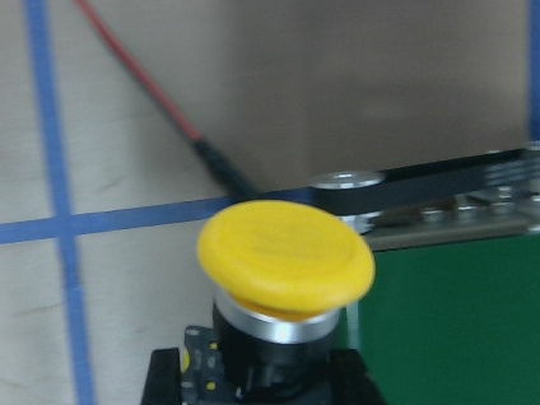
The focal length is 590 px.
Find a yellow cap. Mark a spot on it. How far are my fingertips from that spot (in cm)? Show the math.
Where the fingertips would meet: at (253, 384), depth ≈ 16.0 cm
Yellow cap: at (293, 262), depth ≈ 12.8 cm
Ahead = object depth - fingertip depth = 12.8 - 16.0 = -3.2 cm
Right of the fingertips ≈ 0.6 cm
Down from the fingertips ≈ -3.8 cm
Total distance = √(ahead² + right² + down²) = √((-3.2)² + 0.6² + (-3.8)²) = 5.0 cm
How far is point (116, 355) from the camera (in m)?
0.298
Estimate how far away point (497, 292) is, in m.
0.231
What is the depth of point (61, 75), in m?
0.275
